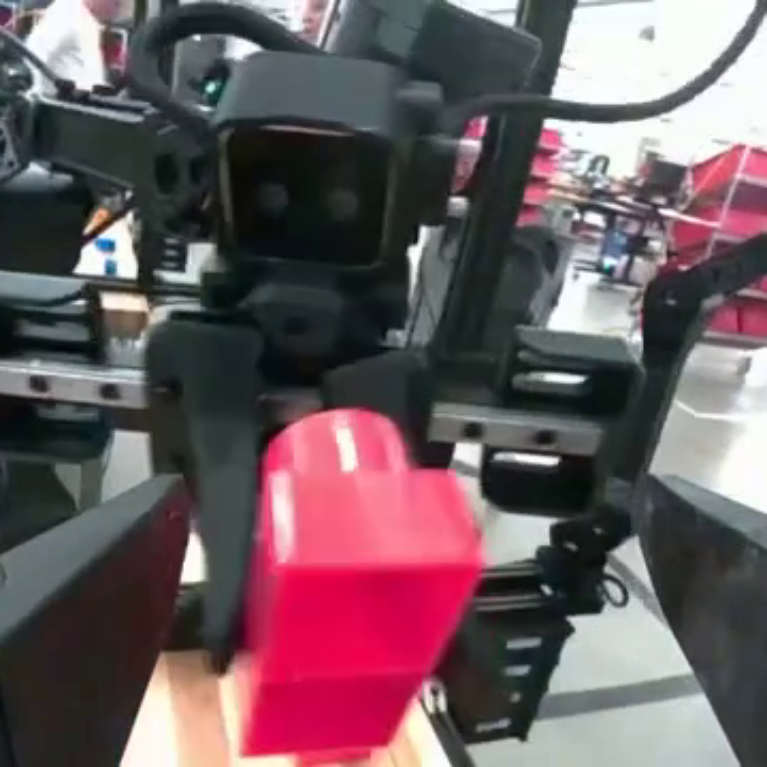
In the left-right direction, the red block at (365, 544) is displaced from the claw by 9 mm to the left.
